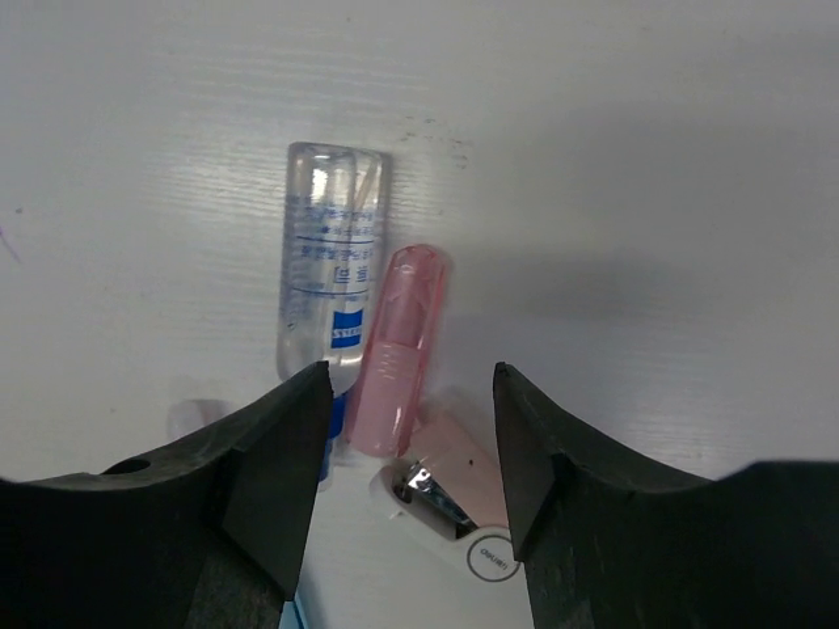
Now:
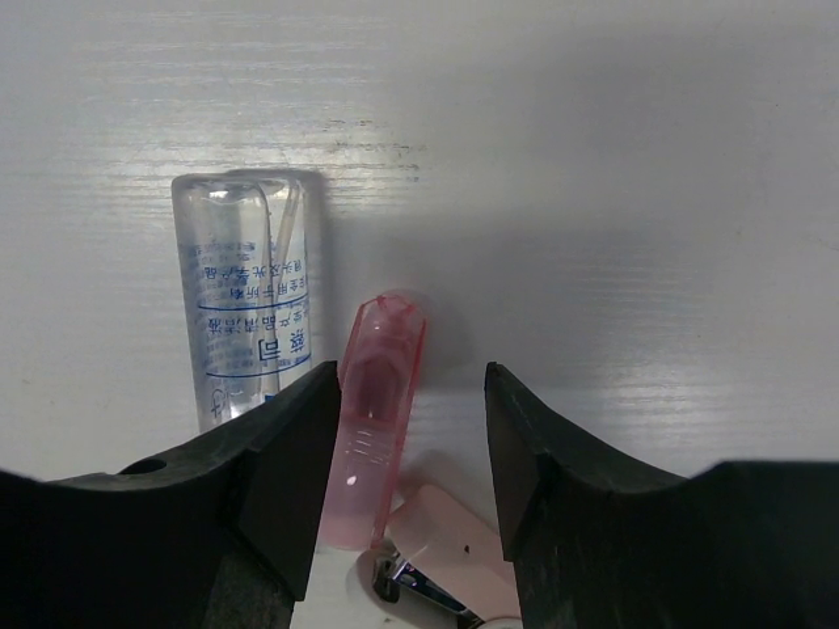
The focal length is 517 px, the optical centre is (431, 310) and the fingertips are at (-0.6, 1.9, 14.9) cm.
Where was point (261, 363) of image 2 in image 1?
[334, 285]
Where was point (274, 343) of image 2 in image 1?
[346, 271]
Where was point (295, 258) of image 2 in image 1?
[369, 211]
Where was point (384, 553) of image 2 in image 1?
[403, 468]
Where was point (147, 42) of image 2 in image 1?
[279, 48]
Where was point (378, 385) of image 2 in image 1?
[405, 316]
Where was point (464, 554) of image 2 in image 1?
[469, 467]
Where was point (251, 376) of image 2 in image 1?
[325, 294]
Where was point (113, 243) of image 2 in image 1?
[232, 188]
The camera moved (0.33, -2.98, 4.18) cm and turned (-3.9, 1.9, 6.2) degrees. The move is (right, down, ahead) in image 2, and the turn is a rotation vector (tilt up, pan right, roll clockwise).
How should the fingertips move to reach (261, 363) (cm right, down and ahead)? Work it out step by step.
Same point in image 1: (334, 285)
Lens distortion: small
Without the rotation = (334, 285) rotated by (3.9, -1.9, -6.2) degrees = (312, 261)
Parallax in y = 261 − 363 = -102 px
Pixels from centre = 261 − 310 = -49 px
Depth = (focal length × move down − pixels from centre × move ahead) ÷ parallax = (517 × (-2.98) − (-49) × 4.18) ÷ (-102) = (-1540.66 − (-204.82)) ÷ (-102) = -1335.84 ÷ (-102) = 13.1 cm
Right of the camera = (x − centre x) × depth ÷ focal length = (261 − 431) × 13.1 ÷ 517 = -4.3 cm
Down from the camera = (y − centre y) × depth ÷ focal length = (363 − 310) × 13.1 ÷ 517 = 1.3 cm
Offset = (right, down, depth) − fingertips = (-4.3, 1.3, 13.1) − (-0.6, 1.9, 14.9) = (-3.7, -0.6, -1.8) cm
Between the fingers? maybe
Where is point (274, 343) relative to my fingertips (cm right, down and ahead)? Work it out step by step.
Same point in image 1: (346, 271)
Lens distortion: small
Without the rotation = (346, 271) rotated by (3.9, -1.9, -6.2) degrees = (322, 246)
Parallax in y = 246 − 343 = -97 px
Pixels from centre = 246 − 310 = -64 px
Depth = (focal length × move down − pixels from centre × move ahead) ÷ parallax = (517 × (-2.98) − (-64) × 4.18) ÷ (-97) = (-1540.66 − (-267.52)) ÷ (-97) = -1273.14 ÷ (-97) = 13.1 cm
Right of the camera = (x − centre x) × depth ÷ focal length = (274 − 431) × 13.1 ÷ 517 = -4.0 cm
Down from the camera = (y − centre y) × depth ÷ focal length = (343 − 310) × 13.1 ÷ 517 = 0.8 cm
Offset = (right, down, depth) − fingertips = (-4.0, 0.8, 13.1) − (-0.6, 1.9, 14.9) = (-3.4, -1.1, -1.8) cm
Between the fingers? no
